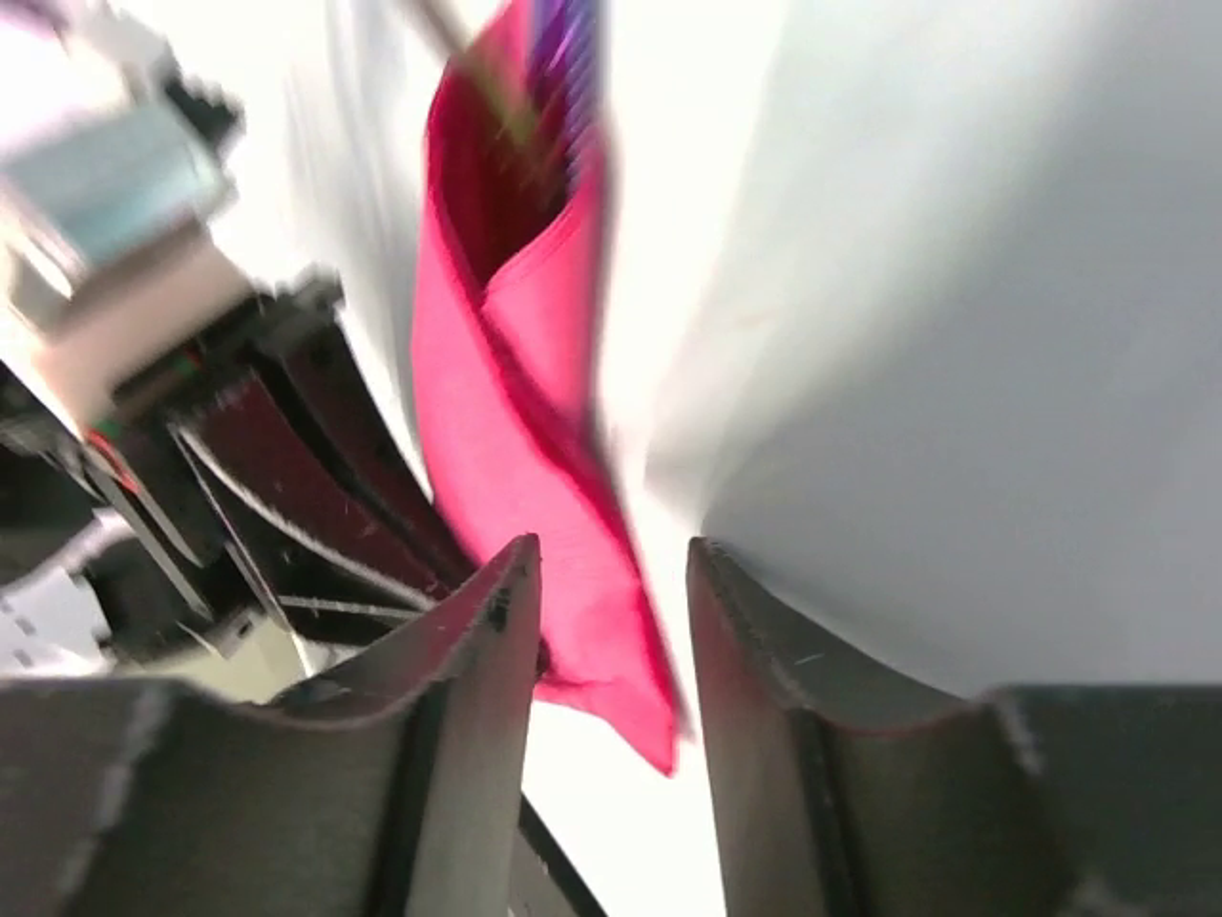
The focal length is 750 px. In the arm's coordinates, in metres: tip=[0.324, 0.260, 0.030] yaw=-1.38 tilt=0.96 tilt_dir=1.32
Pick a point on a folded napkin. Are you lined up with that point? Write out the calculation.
Folded napkin: pixel (526, 402)
Spot straight below the gripper: (673, 520)
Offset right in the image ~ -0.028 m
Offset up in the image ~ 0.022 m
Image right, in the arm's axes = (cos(yaw), sin(yaw)) = (cos(-1.38), sin(-1.38)) = (0.190, -0.982)
Image up, in the arm's axes = (-sin(yaw), cos(yaw)) = (0.982, 0.190)
Move = offset right * image right + offset up * image up = -0.028 * (0.190, -0.982) + 0.022 * (0.982, 0.190) = (0.016, 0.032) m
Goal = tip + move = (0.324, 0.260) + (0.016, 0.032) = (0.340, 0.292) m
Distance to move = sqrt(0.016**2 + 0.032**2) = 0.036 m
Lined up (within 0.02 m)? 0.036 >= 0.02, so no
